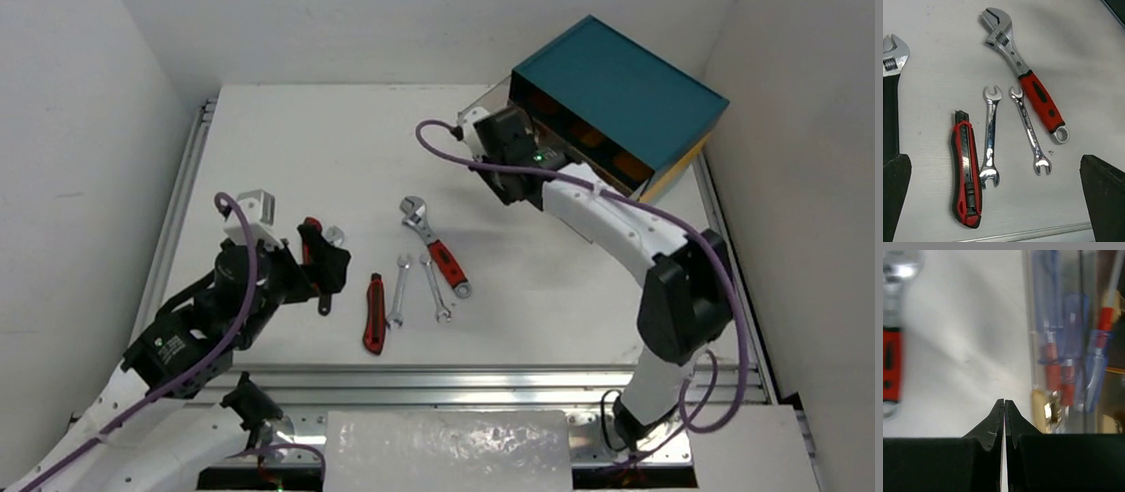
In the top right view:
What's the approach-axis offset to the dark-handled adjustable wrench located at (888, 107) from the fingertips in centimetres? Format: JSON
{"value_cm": 17.2}

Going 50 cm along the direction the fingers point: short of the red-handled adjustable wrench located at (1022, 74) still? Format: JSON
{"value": false}

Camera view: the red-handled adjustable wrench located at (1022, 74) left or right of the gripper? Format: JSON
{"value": "right"}

